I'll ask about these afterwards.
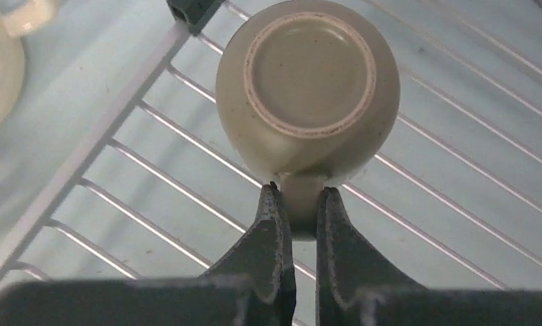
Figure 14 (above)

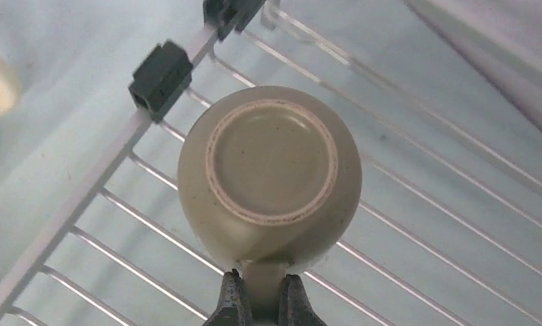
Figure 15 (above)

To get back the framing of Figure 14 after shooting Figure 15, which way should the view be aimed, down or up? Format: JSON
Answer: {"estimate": "down"}
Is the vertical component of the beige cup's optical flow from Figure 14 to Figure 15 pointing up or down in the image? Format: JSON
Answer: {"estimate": "down"}
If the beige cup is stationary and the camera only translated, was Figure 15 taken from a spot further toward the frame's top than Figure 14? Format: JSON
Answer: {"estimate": "yes"}
